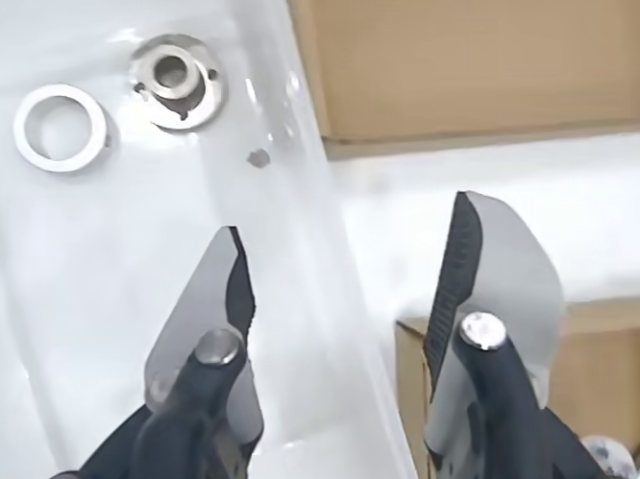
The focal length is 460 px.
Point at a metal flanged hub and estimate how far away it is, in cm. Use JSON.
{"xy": [176, 73], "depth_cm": 27.7}
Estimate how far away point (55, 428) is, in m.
0.260
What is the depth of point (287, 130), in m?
0.290
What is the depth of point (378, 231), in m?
0.299
